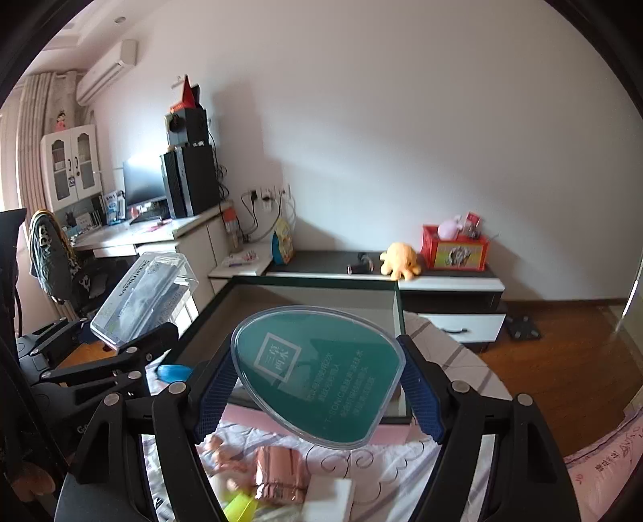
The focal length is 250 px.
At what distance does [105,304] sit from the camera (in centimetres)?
13.7

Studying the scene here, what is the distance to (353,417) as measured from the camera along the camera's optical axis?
7.9 centimetres

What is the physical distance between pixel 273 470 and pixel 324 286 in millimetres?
286

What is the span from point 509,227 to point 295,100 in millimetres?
1414

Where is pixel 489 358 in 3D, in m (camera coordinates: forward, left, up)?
(1.038, -0.928, -0.448)

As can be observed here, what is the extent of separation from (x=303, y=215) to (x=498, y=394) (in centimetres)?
127.4

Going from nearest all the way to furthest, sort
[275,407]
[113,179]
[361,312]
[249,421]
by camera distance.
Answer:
[275,407]
[249,421]
[361,312]
[113,179]

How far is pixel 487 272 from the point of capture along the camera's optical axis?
1.06m

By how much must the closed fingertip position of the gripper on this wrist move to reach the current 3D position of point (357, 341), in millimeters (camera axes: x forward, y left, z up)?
(-36, -15, 11)

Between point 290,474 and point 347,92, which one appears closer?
point 290,474

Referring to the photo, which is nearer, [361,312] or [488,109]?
[361,312]

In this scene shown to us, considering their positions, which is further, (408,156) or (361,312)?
(408,156)

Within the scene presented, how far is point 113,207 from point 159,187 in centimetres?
80.5

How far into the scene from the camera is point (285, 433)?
21.8 centimetres

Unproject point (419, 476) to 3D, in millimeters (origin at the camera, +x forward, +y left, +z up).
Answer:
(158, -96, -188)

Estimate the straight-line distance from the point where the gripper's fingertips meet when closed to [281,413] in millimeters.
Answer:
52

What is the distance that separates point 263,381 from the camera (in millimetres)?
88

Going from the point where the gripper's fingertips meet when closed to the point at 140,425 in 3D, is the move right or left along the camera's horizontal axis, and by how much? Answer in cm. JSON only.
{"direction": "left", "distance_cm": 6.0}

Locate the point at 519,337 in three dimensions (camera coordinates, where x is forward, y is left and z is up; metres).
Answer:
(1.094, -1.230, -0.380)

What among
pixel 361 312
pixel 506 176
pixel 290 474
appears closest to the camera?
pixel 290 474

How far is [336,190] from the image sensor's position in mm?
1258

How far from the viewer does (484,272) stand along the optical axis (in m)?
1.06

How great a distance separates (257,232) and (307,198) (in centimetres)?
36.0

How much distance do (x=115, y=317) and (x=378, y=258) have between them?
1207mm

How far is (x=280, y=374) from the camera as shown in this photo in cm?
8.9

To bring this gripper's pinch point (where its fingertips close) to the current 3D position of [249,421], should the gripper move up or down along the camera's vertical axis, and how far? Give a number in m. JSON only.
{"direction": "down", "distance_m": 0.115}

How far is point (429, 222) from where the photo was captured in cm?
123.5
